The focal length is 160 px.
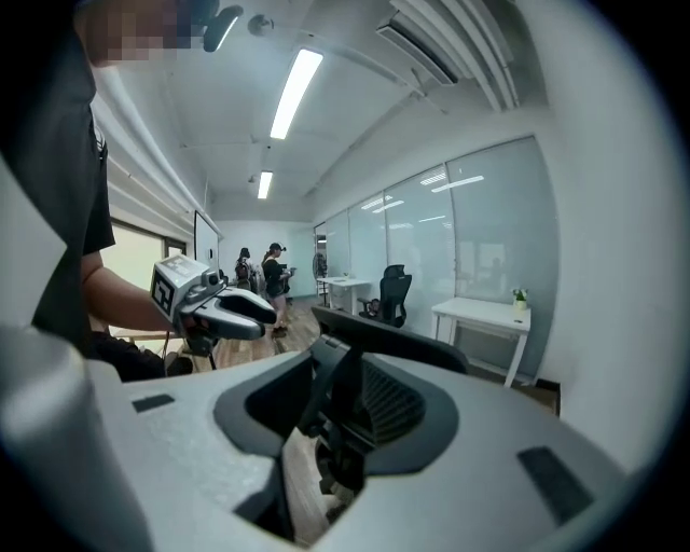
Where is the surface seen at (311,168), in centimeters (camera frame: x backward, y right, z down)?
(-324.2, -72.9, -238.3)

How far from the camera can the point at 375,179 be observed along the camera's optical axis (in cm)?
258.5

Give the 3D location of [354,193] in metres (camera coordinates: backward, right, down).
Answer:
(-3.133, 0.219, -1.669)

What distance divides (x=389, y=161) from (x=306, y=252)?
3.494 metres

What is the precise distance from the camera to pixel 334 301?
153.36 inches

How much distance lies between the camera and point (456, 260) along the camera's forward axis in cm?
169.3

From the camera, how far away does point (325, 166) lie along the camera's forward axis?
10.533 feet

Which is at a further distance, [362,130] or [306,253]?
[306,253]

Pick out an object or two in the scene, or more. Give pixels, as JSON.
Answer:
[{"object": "backrest", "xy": [376, 344]}]

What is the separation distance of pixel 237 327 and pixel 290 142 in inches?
129.76

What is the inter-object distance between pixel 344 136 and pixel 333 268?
9.775 feet

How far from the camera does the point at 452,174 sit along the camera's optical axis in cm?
153.4

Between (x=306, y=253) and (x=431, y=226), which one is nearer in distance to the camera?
(x=431, y=226)

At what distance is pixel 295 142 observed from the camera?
2.335m

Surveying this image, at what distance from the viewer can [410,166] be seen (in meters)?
1.987

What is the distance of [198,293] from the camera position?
0.640 ft

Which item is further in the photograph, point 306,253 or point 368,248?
point 306,253

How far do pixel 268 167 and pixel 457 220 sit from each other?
361.1 centimetres
